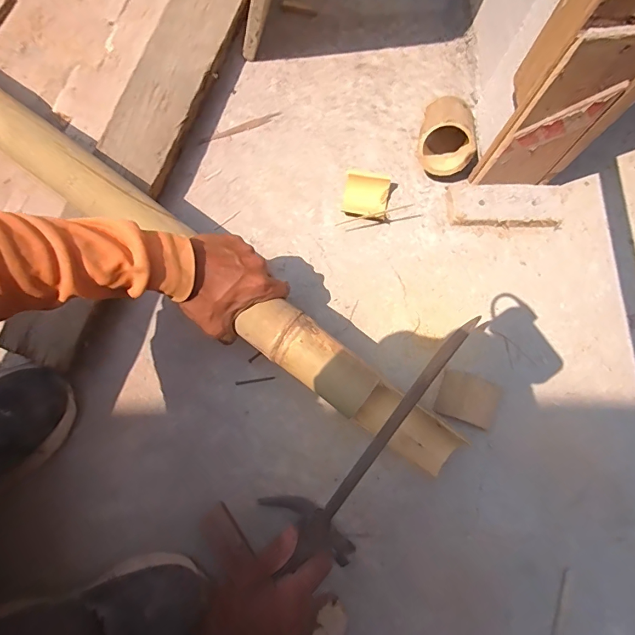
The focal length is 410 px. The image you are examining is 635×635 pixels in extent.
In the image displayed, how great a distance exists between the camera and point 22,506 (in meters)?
0.519

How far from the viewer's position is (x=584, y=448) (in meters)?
0.534

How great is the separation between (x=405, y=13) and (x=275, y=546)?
74.8cm

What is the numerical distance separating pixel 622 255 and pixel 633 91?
262 millimetres

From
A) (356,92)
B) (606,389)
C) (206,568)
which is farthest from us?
(356,92)

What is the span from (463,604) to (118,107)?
0.758 m

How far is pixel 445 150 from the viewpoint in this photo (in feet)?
1.995

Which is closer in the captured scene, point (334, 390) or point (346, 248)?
point (334, 390)

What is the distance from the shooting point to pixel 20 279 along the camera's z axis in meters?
0.297

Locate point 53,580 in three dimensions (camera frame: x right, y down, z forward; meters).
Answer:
(-0.318, 0.318, 0.500)

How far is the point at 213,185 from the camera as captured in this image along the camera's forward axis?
23.84 inches

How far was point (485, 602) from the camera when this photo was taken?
489 millimetres

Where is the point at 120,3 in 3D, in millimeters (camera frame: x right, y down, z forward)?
(-297, -475, 627)

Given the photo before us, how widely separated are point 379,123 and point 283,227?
218 millimetres

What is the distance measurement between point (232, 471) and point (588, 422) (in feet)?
1.528

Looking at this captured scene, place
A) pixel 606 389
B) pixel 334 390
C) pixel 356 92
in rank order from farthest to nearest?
pixel 356 92, pixel 606 389, pixel 334 390

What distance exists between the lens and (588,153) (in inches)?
23.96

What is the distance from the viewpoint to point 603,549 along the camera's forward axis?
0.507 meters

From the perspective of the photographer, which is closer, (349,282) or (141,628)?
(141,628)

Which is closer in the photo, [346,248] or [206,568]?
[206,568]

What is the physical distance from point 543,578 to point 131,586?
18.68 inches

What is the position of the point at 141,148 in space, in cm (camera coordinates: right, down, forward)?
(-23.4, -22.5, 55.3)

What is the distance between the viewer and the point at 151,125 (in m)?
0.556
